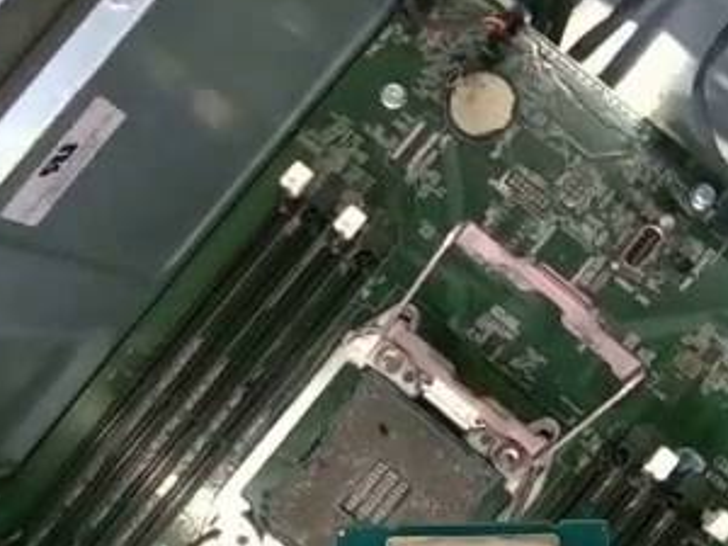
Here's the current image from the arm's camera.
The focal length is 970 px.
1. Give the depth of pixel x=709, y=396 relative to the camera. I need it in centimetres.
Pixel x=709, y=396 sits about 28.8 cm away.
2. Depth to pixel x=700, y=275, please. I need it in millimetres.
About 291 mm.
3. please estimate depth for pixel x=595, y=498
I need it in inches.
Around 11.2 in.
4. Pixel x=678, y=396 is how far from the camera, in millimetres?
288 mm or so.
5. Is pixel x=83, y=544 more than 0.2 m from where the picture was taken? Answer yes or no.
Yes.
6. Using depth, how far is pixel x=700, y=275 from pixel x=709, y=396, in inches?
Straight line: 1.5 in.
